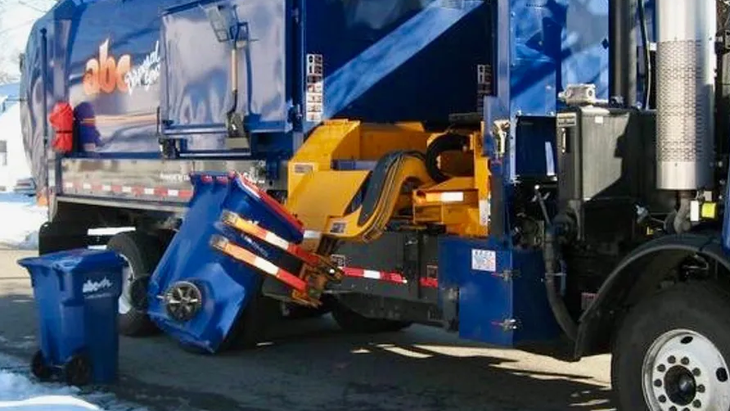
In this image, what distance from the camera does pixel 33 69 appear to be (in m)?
12.6

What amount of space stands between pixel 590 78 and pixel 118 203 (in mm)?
5640

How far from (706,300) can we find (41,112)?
890 centimetres

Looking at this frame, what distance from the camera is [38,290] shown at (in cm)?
803

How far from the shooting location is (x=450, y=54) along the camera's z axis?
339 inches

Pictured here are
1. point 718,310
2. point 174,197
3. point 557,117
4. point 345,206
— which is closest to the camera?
point 718,310

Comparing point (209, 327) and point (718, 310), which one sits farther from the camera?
point (209, 327)

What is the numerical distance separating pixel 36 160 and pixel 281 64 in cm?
530

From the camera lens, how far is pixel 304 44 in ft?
26.8

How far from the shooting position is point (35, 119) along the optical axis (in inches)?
490

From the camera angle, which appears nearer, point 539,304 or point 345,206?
point 539,304

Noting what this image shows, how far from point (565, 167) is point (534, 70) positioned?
92cm

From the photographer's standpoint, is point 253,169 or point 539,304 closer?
point 539,304

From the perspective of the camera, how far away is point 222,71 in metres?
9.13

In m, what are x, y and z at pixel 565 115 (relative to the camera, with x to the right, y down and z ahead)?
(1.13, -0.51, 6.03)

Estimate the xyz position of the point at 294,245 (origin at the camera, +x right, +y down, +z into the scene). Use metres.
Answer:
(-0.51, 0.29, 7.83)

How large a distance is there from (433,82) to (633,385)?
370 centimetres

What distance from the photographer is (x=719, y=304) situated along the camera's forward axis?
5192 mm

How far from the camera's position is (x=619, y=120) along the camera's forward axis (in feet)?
20.0

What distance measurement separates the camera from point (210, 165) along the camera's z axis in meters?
9.48

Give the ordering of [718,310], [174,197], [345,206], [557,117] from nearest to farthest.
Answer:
[718,310] < [557,117] < [345,206] < [174,197]

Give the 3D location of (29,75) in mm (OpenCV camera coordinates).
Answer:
(-3913, -1517, 12731)

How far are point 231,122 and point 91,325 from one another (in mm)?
2068
